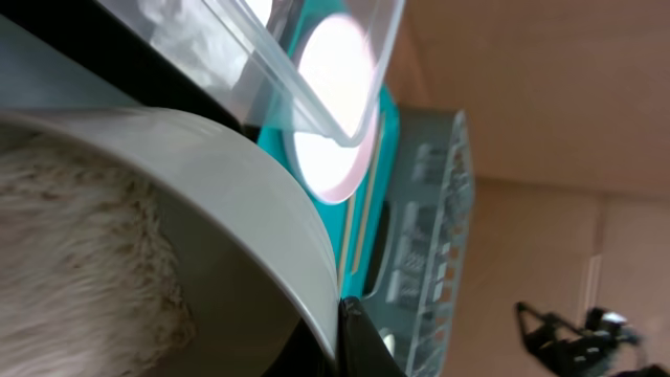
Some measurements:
**How much further from the camera does the point at [474, 111] appear to be than the point at [252, 249] (meters)? Leave out the unit.**
0.738

**How much further from the camera does the point at [386, 249] appear to be than the point at [353, 308] (meters)? Leave out the unit.**
0.435

**How much further from the camera does the point at [330, 111] appear to be than the point at [263, 57] (meters)? Leave out the unit.**
0.050

**What's the camera depth reading for the point at [311, 42] (meters)? Leave out the unit.**
0.286

